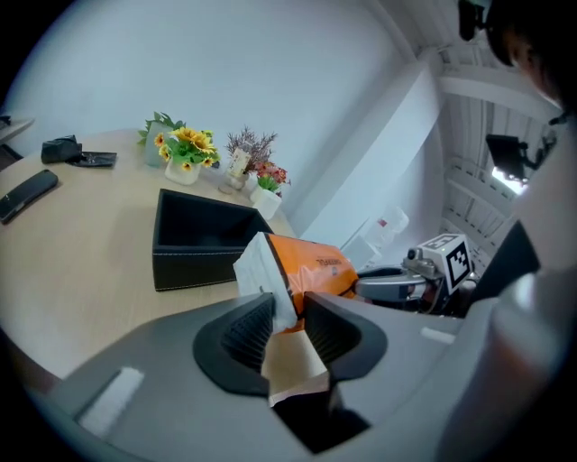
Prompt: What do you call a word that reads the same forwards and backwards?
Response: A palindrome

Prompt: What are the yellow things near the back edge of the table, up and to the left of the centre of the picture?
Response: They are yellow flowers in a white pot.

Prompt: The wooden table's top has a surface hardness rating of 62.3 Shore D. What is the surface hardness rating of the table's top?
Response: The table's top has a surface hardness rating of 62.3 Shore D.

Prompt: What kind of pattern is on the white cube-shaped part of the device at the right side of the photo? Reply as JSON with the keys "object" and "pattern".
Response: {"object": "white cube-shaped part", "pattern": "black and white square marker"}

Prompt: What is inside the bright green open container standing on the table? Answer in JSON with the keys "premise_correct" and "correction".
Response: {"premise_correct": false, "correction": "The open container on the table is black, not bright green."}

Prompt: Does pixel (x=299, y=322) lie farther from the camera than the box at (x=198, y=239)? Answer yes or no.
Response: No.

